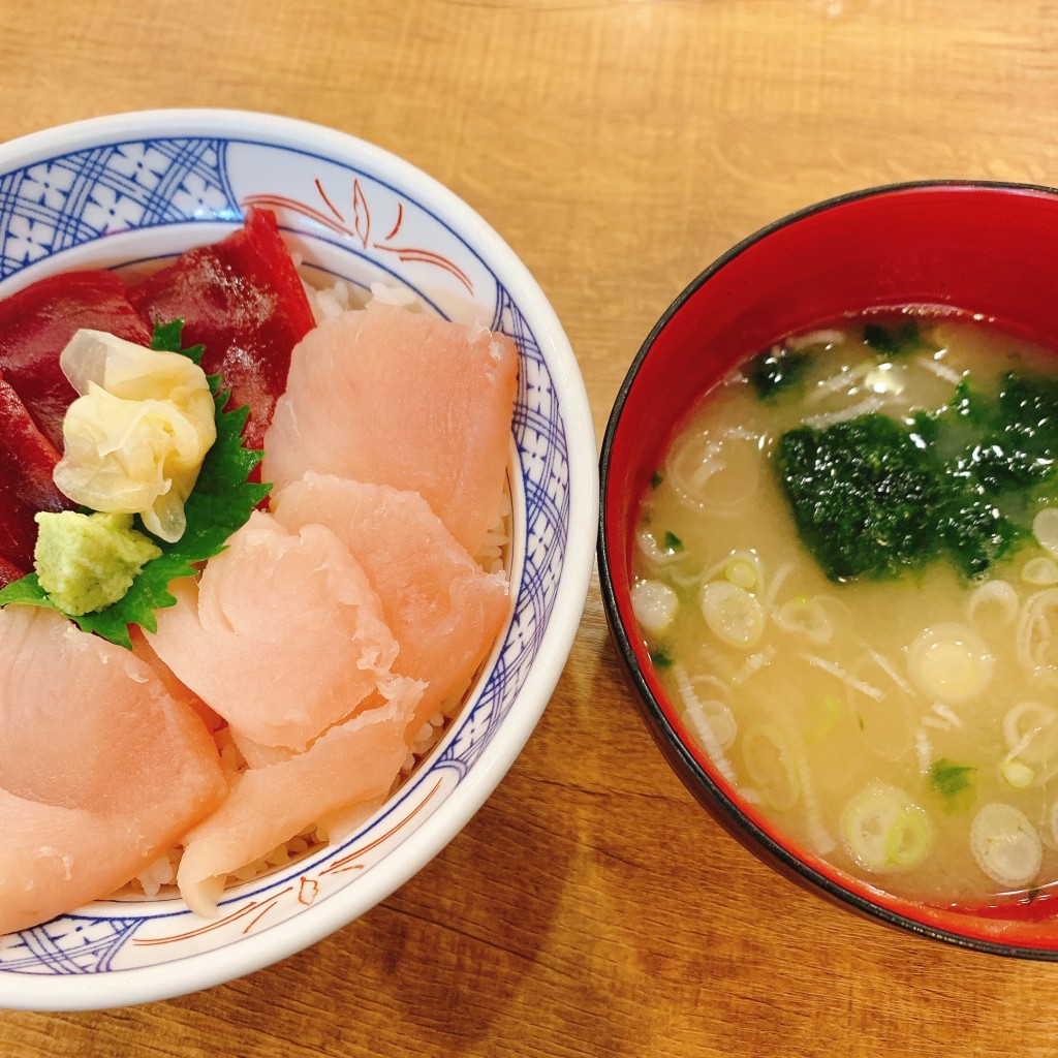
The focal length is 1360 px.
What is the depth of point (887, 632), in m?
0.264
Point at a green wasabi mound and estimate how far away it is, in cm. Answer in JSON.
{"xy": [89, 559], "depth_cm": 23.6}
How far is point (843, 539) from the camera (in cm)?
26.4
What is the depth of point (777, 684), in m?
0.261
